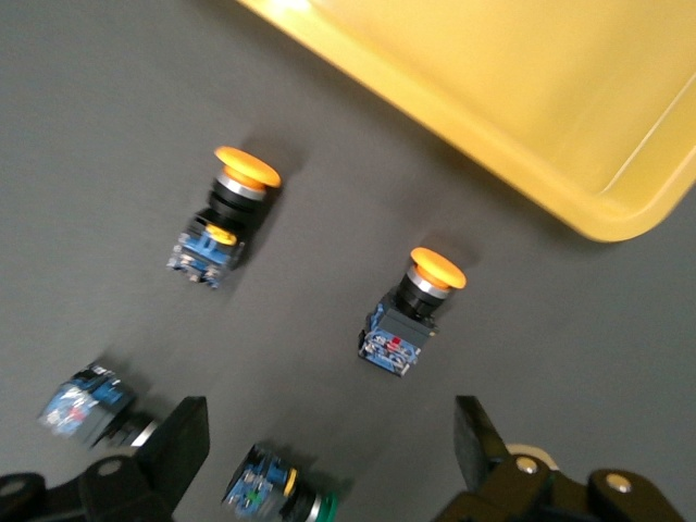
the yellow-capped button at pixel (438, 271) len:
3.8 centimetres.
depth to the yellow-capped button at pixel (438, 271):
25.1 centimetres.
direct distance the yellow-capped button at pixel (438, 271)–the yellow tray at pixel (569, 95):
13.3 centimetres.
